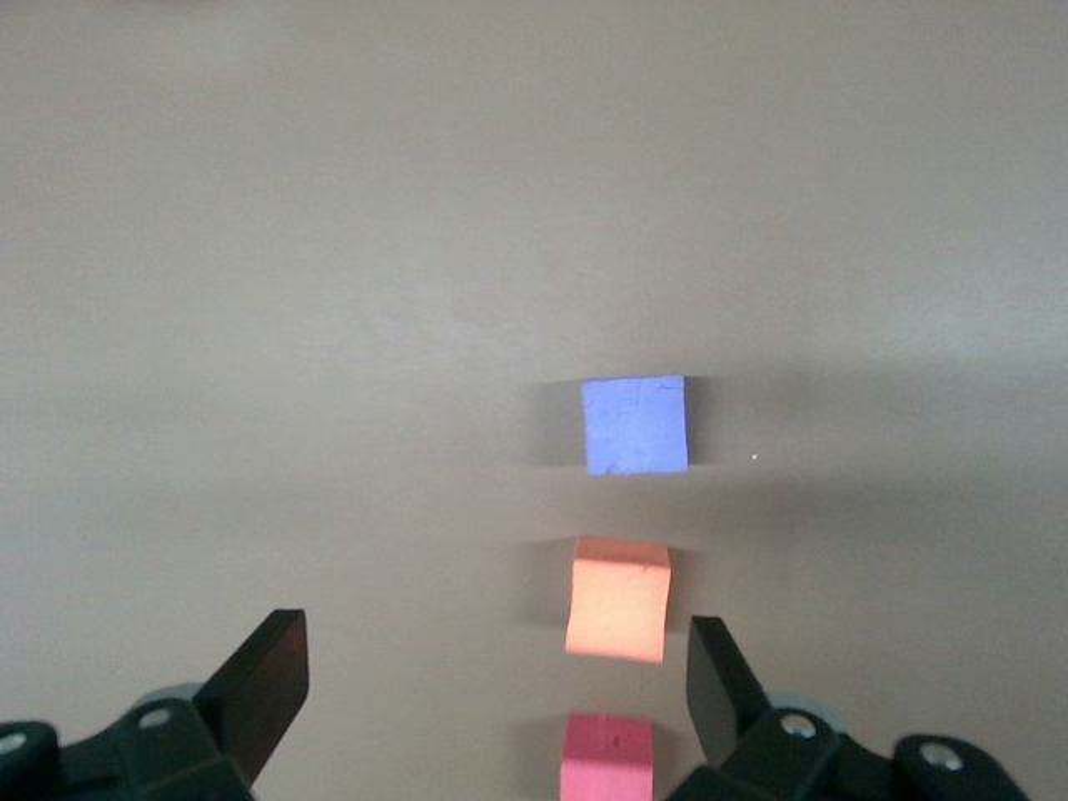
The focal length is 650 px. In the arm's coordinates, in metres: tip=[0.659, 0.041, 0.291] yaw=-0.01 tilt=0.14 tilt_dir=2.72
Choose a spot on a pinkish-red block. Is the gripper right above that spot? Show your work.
Pinkish-red block: pixel (606, 766)
Spot straight below the gripper: (581, 481)
Gap right in the picture: about 0.018 m
Gap up in the picture: about -0.180 m
Picture right, in the arm's axes = (cos(yaw), sin(yaw)) = (cos(-0.01), sin(-0.01)) = (1.000, -0.010)
Picture up, in the arm's axes = (-sin(yaw), cos(yaw)) = (0.010, 1.000)
Move = gap right * picture right + gap up * picture up = 0.018 * (1.000, -0.010) + (-0.180) * (0.010, 1.000) = (0.016, -0.180) m
Goal = tip + move = (0.659, 0.041) + (0.016, -0.180) = (0.675, -0.139) m
Distance to move = sqrt(0.016^2 + (-0.180)^2) = 0.181 m
Lined up (within 0.02 m)? 0.181 >= 0.02, so no
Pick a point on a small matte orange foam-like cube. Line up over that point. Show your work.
Small matte orange foam-like cube: pixel (621, 576)
Spot straight below the gripper: (581, 481)
Gap right in the picture: about 0.029 m
Gap up in the picture: about -0.053 m
Picture right, in the arm's axes = (cos(yaw), sin(yaw)) = (cos(-0.01), sin(-0.01)) = (1.000, -0.010)
Picture up, in the arm's axes = (-sin(yaw), cos(yaw)) = (0.010, 1.000)
Move = gap right * picture right + gap up * picture up = 0.029 * (1.000, -0.010) + (-0.053) * (0.010, 1.000) = (0.028, -0.053) m
Goal = tip + move = (0.659, 0.041) + (0.028, -0.053) = (0.687, -0.012) m
Distance to move = sqrt(0.028^2 + (-0.053)^2) = 0.060 m
Lined up before moving (within 0.02 m)? 0.060 >= 0.02, so no
